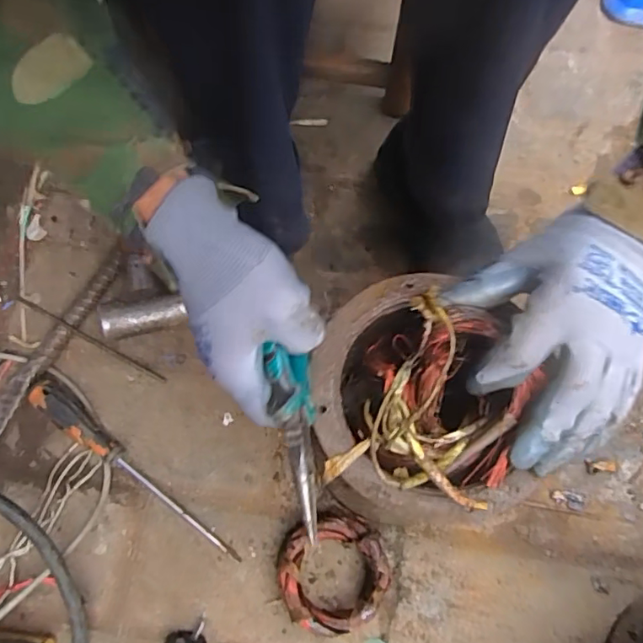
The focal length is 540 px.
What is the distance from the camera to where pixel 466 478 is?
327 millimetres

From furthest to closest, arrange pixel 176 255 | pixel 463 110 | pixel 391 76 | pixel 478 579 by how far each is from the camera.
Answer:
pixel 391 76 > pixel 478 579 > pixel 463 110 > pixel 176 255

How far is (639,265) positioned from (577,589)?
0.328 m

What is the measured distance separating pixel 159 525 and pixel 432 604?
263 mm

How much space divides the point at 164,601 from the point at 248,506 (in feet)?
0.361

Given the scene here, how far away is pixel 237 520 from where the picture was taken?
502mm

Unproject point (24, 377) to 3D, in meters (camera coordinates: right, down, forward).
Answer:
(-0.297, 0.056, 0.529)

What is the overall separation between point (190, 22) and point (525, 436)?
1.002 feet

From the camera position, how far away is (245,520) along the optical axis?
503mm

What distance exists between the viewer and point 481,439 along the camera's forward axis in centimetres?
32.6

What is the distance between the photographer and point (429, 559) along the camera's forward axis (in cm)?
49.1

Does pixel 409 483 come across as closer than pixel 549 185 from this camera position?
Yes

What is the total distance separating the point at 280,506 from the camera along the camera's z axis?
1.665 feet

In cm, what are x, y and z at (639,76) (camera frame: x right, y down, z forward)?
(42.0, -32.3, 73.8)

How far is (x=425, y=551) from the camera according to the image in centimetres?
49.4

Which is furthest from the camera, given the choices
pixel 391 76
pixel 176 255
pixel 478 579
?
pixel 391 76

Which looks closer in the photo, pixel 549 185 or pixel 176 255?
pixel 176 255

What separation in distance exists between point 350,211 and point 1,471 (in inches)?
18.24

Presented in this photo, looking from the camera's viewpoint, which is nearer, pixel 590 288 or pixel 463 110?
pixel 590 288

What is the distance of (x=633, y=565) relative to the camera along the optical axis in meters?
0.497

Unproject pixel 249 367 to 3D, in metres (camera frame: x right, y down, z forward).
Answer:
(-0.041, 0.026, 0.301)

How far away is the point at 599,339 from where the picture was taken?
0.979 ft

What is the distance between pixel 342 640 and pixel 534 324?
34.0 centimetres
